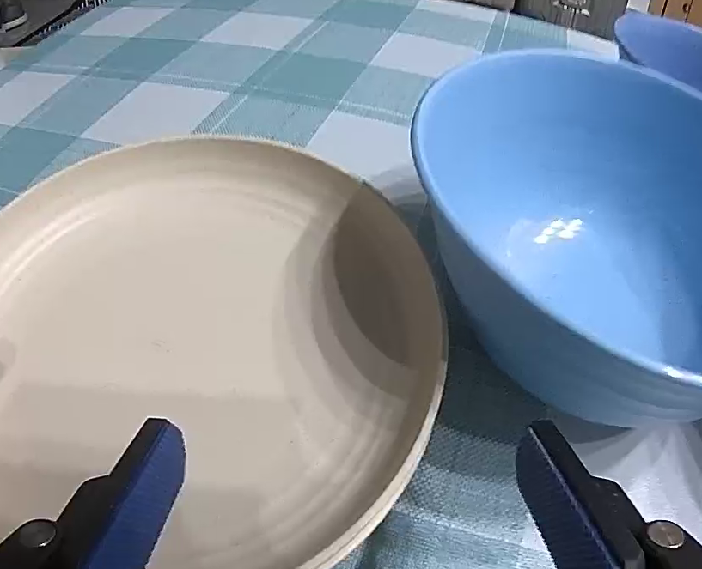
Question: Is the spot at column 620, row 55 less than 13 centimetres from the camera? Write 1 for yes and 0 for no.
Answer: 0

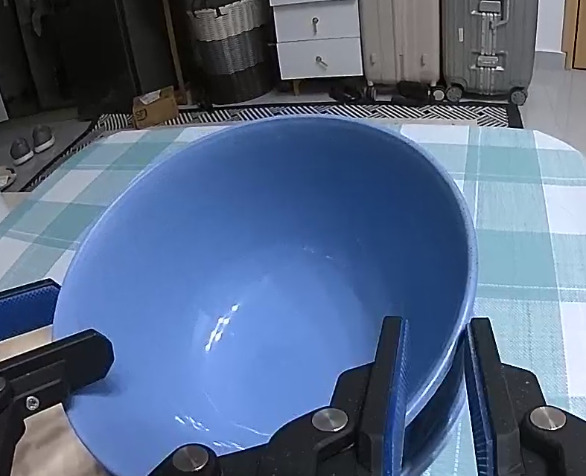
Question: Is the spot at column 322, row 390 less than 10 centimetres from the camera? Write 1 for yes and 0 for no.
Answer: 0

